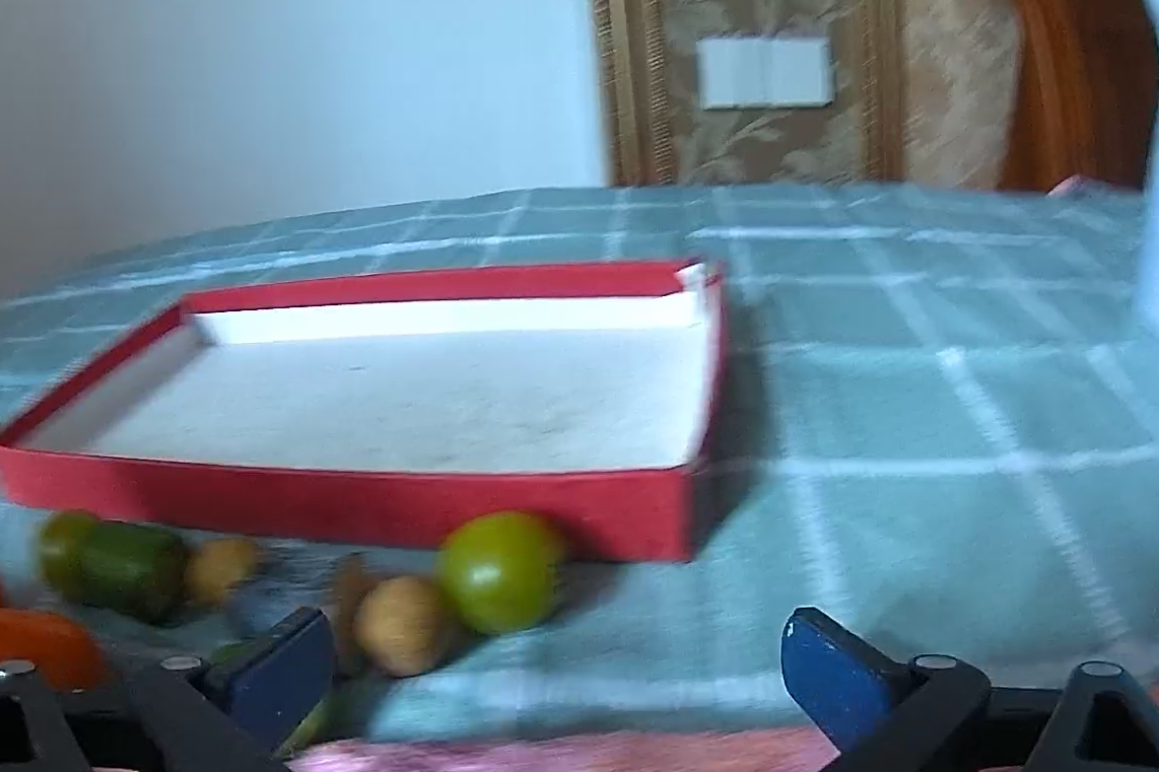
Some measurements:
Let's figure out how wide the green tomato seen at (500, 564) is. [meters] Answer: About 0.035 meters across.
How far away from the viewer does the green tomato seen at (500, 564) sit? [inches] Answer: About 7.9 inches from the camera.
